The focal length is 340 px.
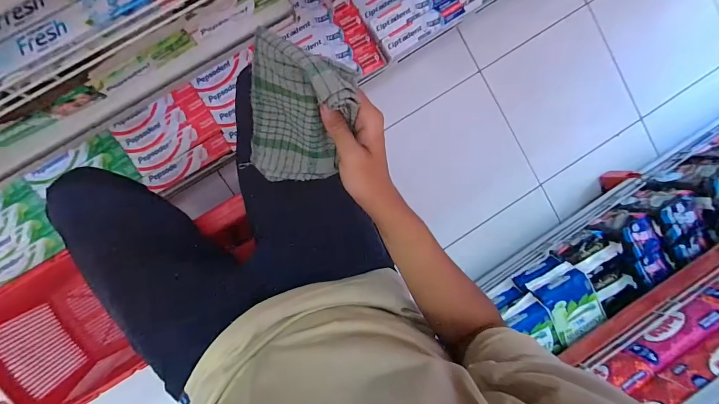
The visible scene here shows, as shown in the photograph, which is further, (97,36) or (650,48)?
(650,48)

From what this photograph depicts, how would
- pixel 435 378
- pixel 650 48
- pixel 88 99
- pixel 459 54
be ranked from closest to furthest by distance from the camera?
1. pixel 435 378
2. pixel 88 99
3. pixel 459 54
4. pixel 650 48

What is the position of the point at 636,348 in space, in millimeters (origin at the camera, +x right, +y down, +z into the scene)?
(519, 275, 663)

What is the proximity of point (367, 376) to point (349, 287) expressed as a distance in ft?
0.434

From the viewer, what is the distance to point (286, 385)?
1.045 feet

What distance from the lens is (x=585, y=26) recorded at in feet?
3.549

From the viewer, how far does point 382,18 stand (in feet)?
2.533

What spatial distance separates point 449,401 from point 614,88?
1199 mm

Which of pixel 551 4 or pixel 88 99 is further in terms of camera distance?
pixel 551 4

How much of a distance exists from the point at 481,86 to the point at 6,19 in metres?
1.053

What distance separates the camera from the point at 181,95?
754 millimetres

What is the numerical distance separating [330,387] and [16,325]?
2.905ft

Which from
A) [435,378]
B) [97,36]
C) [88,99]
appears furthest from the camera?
[88,99]

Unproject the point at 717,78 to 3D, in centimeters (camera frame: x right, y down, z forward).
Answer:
(109.2, -37.8, 108.9)

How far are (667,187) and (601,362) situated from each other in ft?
1.670

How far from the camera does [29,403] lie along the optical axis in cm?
71.3

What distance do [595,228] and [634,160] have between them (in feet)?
1.357

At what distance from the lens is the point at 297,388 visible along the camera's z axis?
0.316 metres

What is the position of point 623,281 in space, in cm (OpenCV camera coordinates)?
(61.9, 18.7, 82.8)

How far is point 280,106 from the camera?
1.061 feet

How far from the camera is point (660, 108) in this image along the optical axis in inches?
45.33

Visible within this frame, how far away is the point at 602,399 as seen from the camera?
0.226 m

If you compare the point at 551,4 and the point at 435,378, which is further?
the point at 551,4
